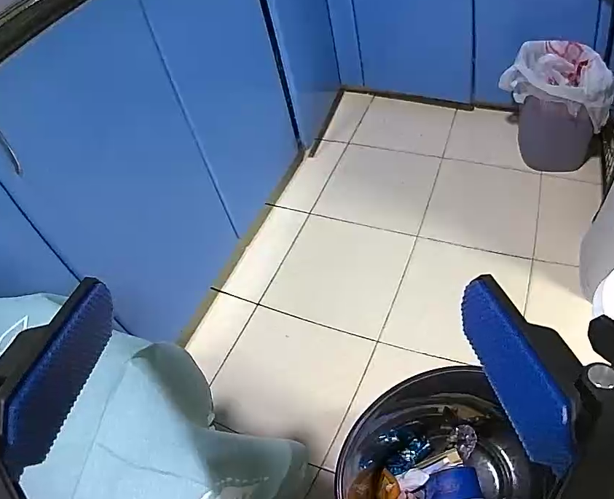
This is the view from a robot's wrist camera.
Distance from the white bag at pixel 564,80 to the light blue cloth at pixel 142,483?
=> 114.2 centimetres.
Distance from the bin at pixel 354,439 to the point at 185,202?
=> 62.8 centimetres.
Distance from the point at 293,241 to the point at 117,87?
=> 62.0 centimetres.
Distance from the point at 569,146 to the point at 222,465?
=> 113.1 centimetres.
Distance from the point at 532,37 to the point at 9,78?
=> 123.9 centimetres.
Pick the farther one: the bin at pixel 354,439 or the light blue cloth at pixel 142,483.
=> The bin.
